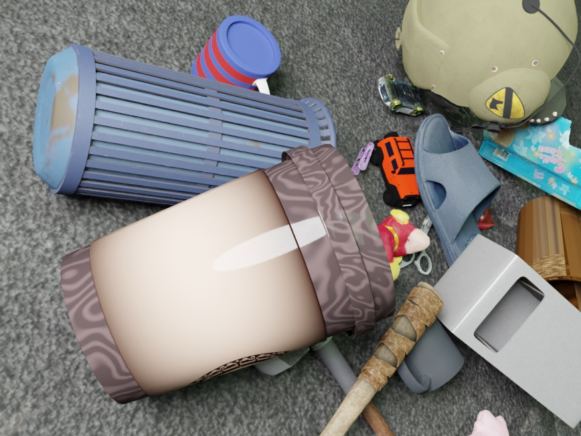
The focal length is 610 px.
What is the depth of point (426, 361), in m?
0.674
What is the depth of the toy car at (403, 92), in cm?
89.5
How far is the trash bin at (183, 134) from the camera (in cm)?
58.8
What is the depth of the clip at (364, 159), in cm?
81.3
